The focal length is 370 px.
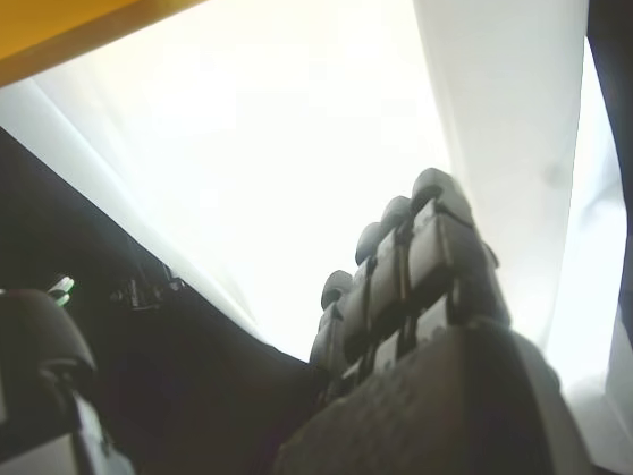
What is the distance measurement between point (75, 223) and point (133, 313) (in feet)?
0.476

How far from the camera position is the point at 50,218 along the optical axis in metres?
0.499

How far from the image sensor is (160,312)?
57.9 cm

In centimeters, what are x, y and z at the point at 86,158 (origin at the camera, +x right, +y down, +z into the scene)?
(-30.0, -10.3, 51.0)

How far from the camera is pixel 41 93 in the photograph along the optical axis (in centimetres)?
47.1

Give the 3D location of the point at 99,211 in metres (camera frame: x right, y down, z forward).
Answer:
(-0.298, -0.035, 0.531)

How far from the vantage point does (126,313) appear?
0.547 m

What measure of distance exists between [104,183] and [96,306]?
171mm

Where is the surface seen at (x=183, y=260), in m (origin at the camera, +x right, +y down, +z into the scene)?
(-0.211, 0.037, 0.603)

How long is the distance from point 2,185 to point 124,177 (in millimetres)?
134

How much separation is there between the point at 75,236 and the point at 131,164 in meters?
0.121

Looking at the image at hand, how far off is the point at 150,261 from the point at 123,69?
26.2 centimetres

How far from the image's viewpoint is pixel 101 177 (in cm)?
52.3

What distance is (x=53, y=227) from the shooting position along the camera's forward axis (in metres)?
0.501

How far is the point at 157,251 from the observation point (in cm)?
58.1

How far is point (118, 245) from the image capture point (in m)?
0.545

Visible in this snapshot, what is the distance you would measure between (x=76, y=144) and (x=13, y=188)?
0.092 meters

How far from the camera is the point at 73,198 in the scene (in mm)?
512
